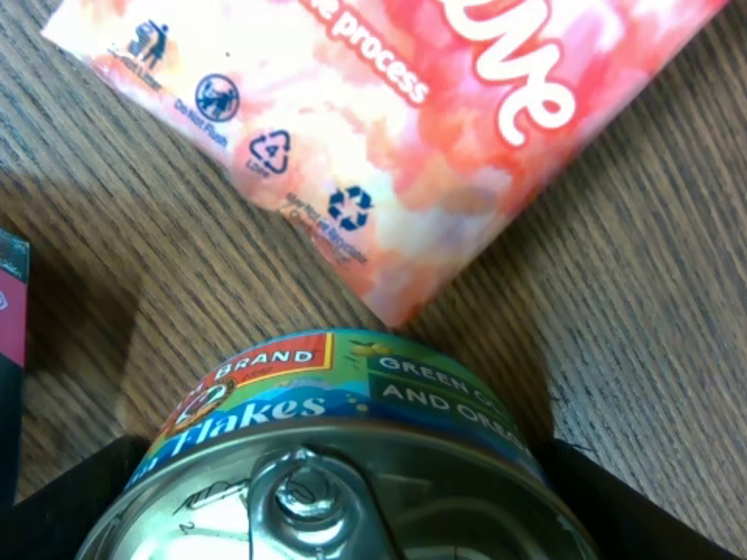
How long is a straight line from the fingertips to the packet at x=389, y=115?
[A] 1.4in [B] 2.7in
[B]
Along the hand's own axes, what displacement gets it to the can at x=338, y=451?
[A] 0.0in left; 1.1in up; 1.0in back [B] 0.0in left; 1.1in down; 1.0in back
[A]
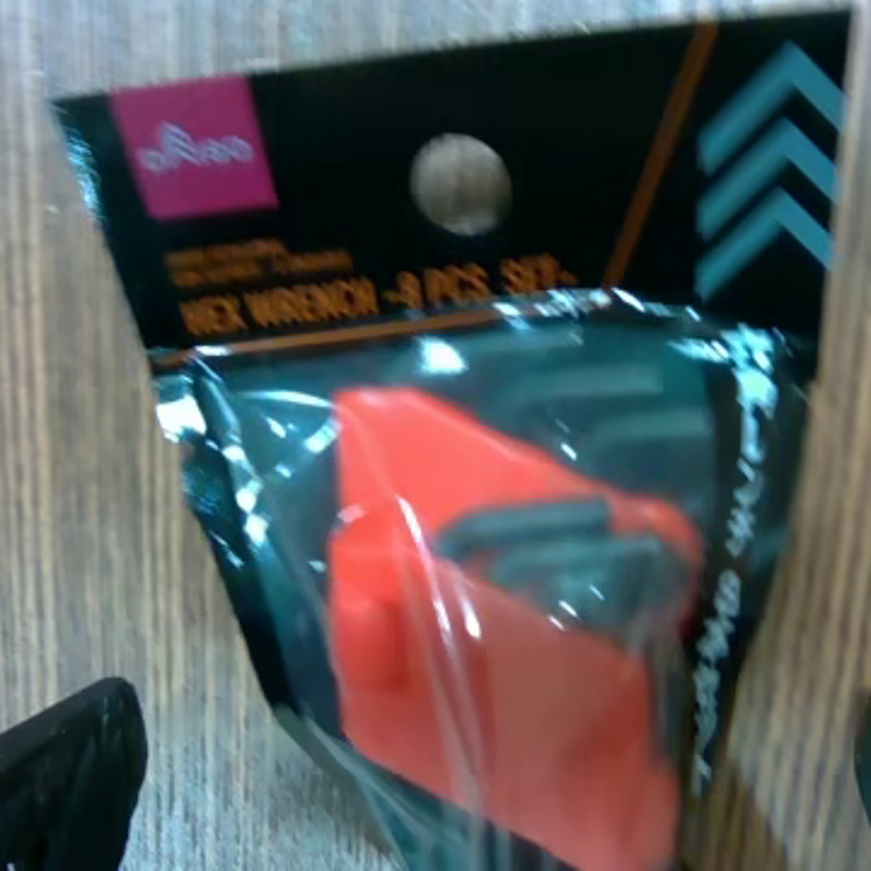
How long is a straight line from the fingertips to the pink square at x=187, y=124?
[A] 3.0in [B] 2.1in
[A]
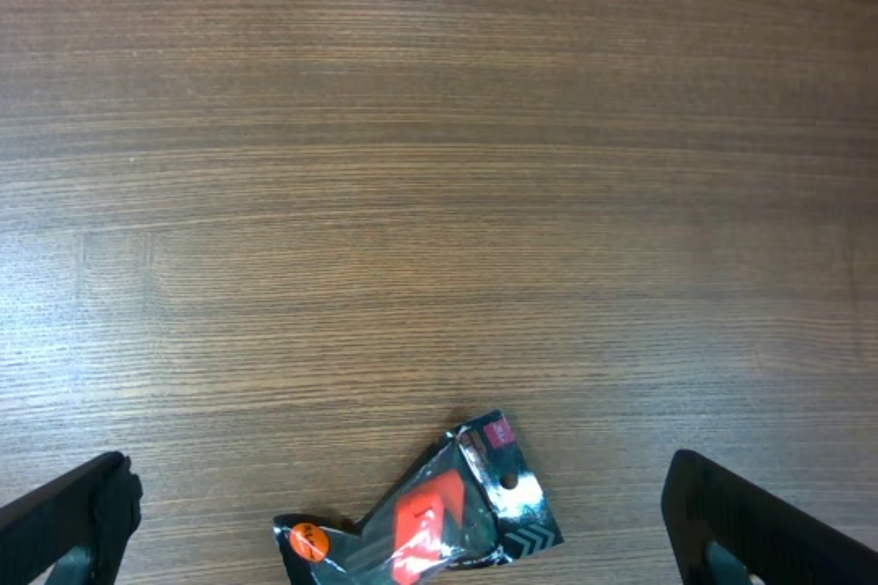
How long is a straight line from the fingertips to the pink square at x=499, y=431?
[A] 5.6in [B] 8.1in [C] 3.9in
[B]
